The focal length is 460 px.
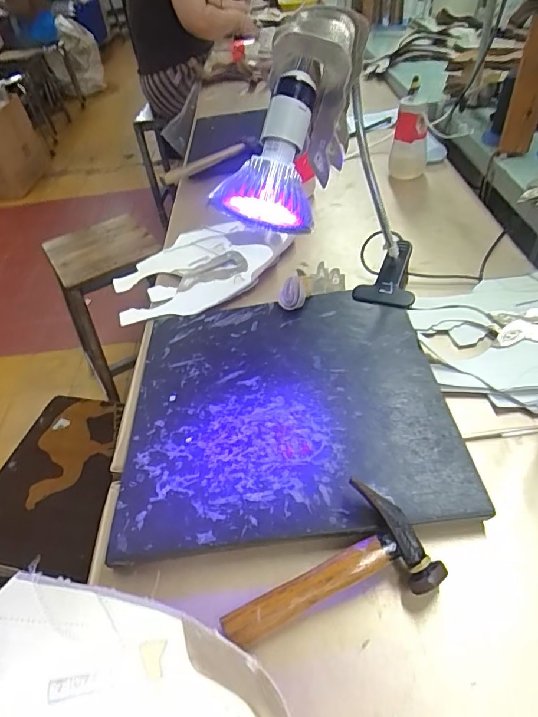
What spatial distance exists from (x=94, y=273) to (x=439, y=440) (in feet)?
3.127

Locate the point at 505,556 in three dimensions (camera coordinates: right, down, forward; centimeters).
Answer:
(18.2, 15.3, 35.0)

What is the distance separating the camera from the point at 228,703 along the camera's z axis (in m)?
0.279

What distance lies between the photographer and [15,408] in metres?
1.578

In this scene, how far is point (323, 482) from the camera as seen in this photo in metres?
0.385

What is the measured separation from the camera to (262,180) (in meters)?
0.354

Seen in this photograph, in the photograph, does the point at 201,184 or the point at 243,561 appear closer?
the point at 243,561

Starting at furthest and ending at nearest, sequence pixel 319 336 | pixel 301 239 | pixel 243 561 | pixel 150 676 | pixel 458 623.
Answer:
pixel 301 239 → pixel 319 336 → pixel 243 561 → pixel 458 623 → pixel 150 676

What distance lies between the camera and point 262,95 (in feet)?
3.916

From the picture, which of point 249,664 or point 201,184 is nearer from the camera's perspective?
point 249,664

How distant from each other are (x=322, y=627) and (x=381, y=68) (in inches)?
52.61

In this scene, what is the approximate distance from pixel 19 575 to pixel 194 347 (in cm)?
30.4

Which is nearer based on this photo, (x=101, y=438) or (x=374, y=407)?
(x=374, y=407)

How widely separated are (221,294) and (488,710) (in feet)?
1.664

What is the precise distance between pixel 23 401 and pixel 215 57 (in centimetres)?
137.1

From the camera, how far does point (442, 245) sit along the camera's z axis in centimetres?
72.2

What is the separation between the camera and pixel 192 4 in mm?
1452

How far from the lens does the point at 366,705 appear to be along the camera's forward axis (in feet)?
0.966

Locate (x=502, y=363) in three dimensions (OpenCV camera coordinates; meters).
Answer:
(0.244, 0.005, 0.477)

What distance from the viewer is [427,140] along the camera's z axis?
820 mm

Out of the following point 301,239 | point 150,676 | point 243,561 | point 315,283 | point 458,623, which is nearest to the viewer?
point 150,676

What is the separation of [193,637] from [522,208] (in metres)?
0.713

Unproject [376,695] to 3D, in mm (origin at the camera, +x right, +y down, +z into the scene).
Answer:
(70, 220, 297)
